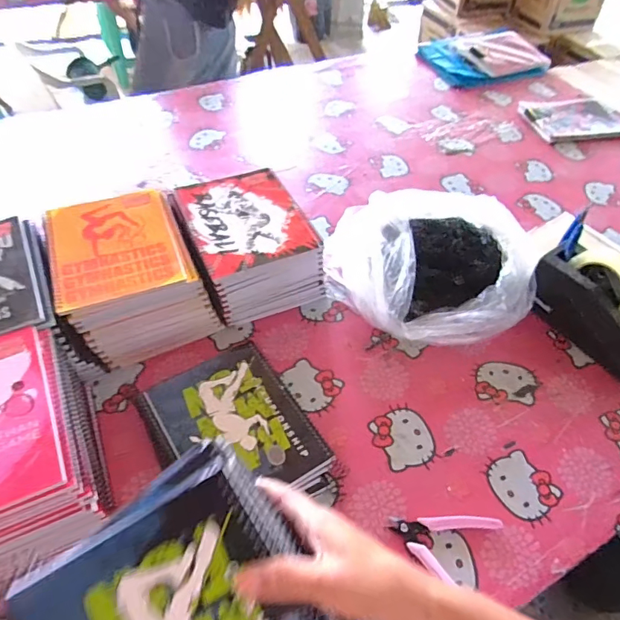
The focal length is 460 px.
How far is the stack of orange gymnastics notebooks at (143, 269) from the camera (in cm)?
63.8
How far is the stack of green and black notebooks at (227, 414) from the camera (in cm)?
55.1
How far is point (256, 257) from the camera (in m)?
0.626
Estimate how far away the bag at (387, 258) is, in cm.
70.4
